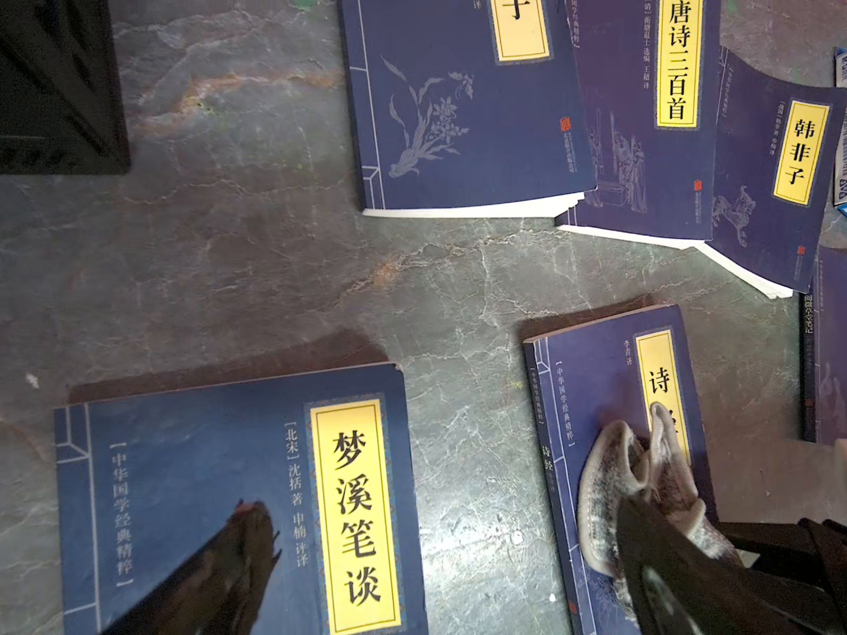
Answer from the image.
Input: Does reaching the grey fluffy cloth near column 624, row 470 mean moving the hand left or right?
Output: right
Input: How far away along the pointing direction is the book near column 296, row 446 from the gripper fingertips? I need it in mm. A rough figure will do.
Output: roughly 52 millimetres
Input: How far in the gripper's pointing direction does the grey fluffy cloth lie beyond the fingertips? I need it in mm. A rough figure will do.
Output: roughly 90 millimetres
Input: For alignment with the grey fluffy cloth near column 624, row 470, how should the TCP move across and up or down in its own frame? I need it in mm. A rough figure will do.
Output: right 108 millimetres, down 88 millimetres
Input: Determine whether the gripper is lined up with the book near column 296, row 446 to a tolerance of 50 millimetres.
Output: no
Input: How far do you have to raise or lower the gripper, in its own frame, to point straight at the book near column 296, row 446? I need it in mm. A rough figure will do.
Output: down 29 millimetres
